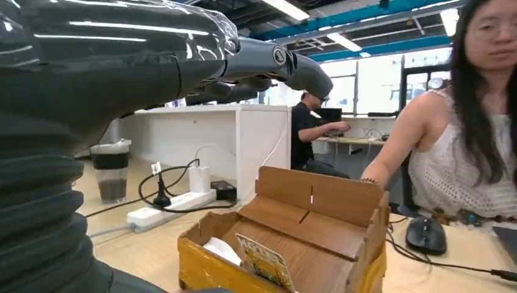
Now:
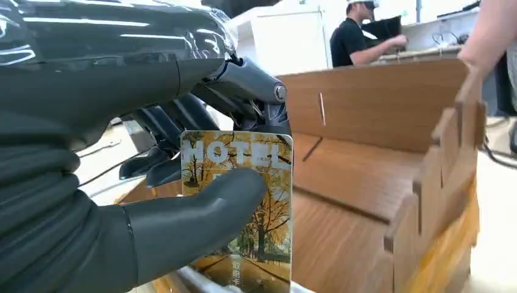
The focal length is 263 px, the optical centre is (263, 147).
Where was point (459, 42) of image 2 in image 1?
[383, 139]
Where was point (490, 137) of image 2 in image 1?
[395, 229]
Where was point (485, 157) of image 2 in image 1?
[390, 245]
